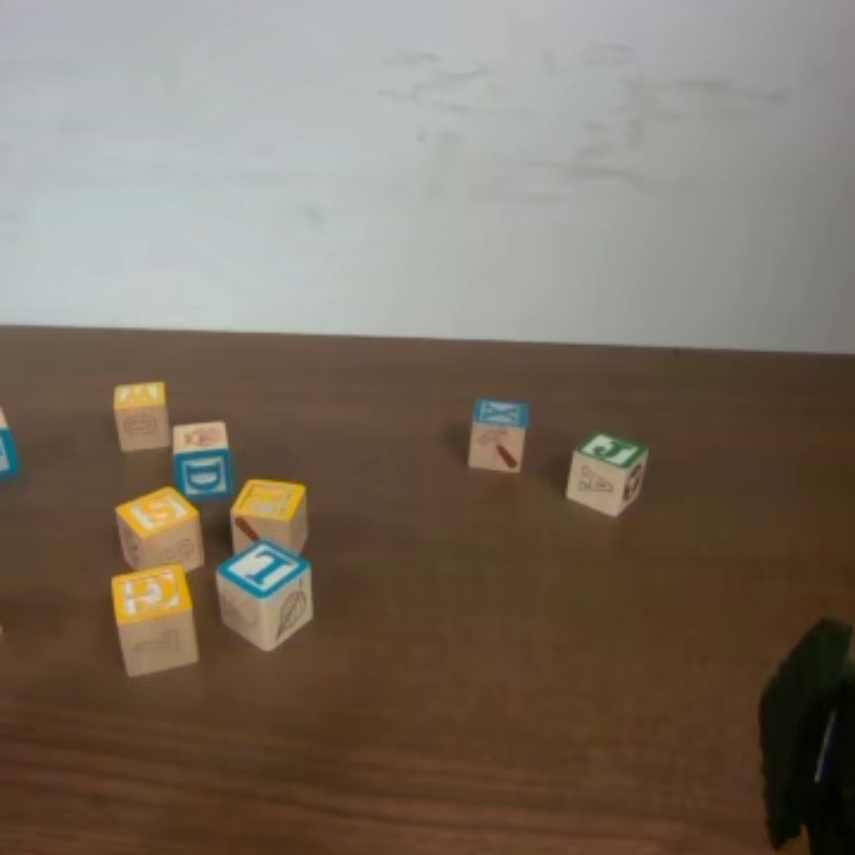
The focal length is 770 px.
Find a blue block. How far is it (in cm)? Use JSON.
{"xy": [205, 466], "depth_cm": 42.2}
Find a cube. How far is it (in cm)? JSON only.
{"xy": [153, 597], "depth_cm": 31.7}
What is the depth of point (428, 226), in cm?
58.1
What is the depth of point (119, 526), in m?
0.376
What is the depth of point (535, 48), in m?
0.514
